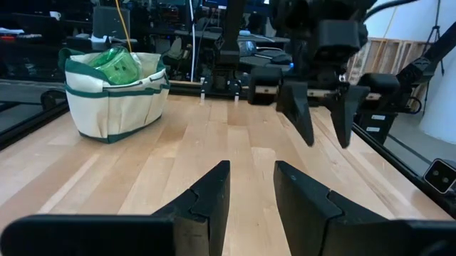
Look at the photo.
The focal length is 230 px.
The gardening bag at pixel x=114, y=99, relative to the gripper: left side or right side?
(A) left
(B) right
(A)
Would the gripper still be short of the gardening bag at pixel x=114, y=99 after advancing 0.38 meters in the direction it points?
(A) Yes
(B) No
(B)
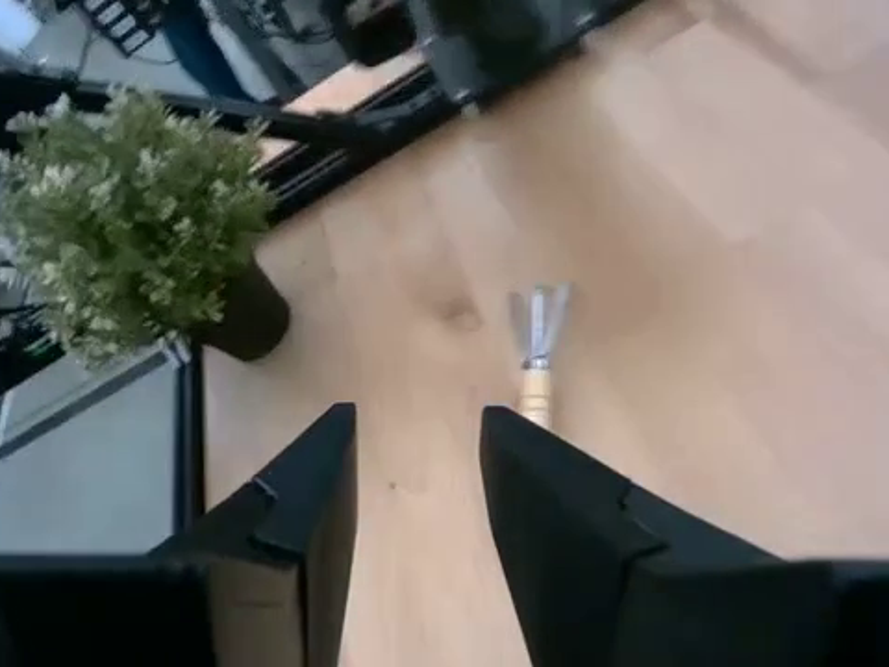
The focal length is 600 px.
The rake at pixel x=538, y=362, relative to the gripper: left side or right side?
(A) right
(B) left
(A)
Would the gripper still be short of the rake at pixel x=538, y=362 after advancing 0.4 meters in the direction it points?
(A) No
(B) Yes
(A)
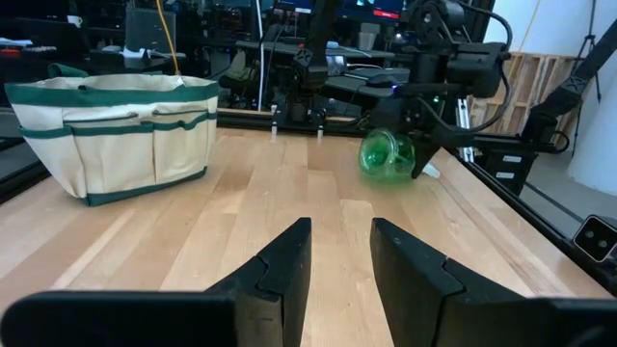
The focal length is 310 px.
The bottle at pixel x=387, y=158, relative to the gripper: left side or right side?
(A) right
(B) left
(A)
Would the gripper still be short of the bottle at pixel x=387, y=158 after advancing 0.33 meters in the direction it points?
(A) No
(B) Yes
(B)
